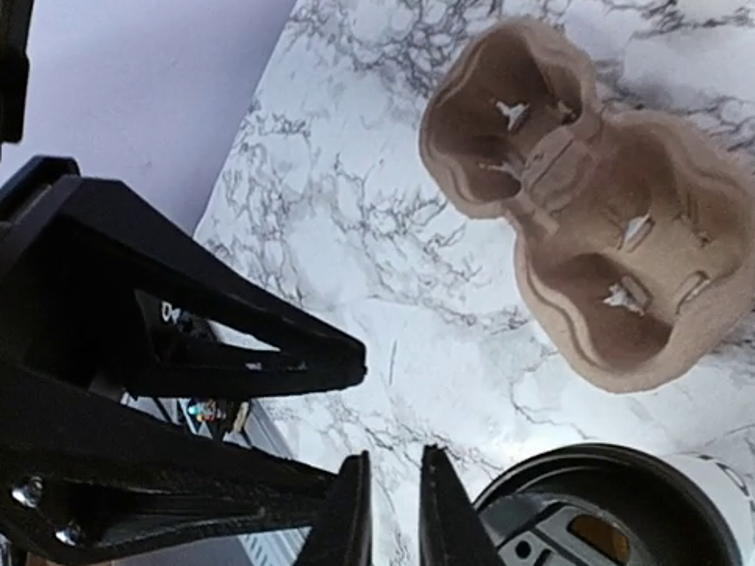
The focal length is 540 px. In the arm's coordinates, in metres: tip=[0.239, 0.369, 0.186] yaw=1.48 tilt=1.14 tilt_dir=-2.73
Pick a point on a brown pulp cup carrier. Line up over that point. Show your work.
Brown pulp cup carrier: at (646, 240)
Spot straight below the gripper: (550, 463)
Gap right in the picture ≈ 0.003 m
Gap up in the picture ≈ 0.095 m
Picture right, in the arm's axes = (cos(yaw), sin(yaw)) = (cos(1.48), sin(1.48)) = (0.091, 0.996)
Picture up, in the arm's axes = (-sin(yaw), cos(yaw)) = (-0.996, 0.091)
Move = gap right × picture right + gap up × picture up = 0.003 × (0.091, 0.996) + 0.095 × (-0.996, 0.091) = (-0.094, 0.012) m
Target = tip + move = (0.239, 0.369) + (-0.094, 0.012) = (0.145, 0.381) m
Distance to move = √((-0.094)² + 0.012²) = 0.095 m
Already lined up (within 0.02 m)? 0.095 ≥ 0.02, so no
